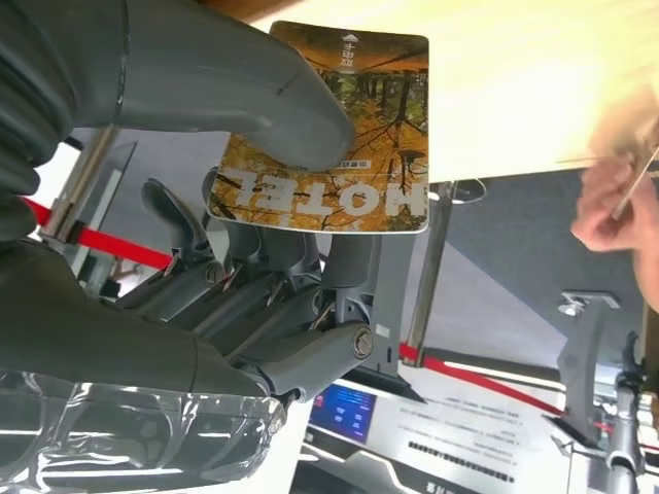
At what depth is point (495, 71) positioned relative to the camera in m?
0.374

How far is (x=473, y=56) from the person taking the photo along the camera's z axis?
0.364 metres

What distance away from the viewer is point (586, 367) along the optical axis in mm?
2426

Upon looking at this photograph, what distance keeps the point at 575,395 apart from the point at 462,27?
102.80 inches

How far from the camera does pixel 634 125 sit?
38.9 centimetres

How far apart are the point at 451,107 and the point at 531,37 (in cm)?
10.5

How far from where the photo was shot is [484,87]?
0.394 m

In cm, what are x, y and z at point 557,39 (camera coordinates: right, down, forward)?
(17.1, -15.6, 32.9)

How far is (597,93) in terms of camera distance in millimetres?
367

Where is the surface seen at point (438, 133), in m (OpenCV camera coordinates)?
(0.116, -0.121, 0.473)

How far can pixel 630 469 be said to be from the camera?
4.537 feet

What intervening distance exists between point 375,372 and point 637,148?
2.881ft

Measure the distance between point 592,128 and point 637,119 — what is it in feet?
0.117

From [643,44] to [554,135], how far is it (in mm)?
120

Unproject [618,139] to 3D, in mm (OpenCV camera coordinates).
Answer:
(272, -101, 412)

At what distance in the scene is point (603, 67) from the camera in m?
0.341

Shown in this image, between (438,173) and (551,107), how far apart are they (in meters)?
0.173

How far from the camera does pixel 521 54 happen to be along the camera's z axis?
13.75 inches
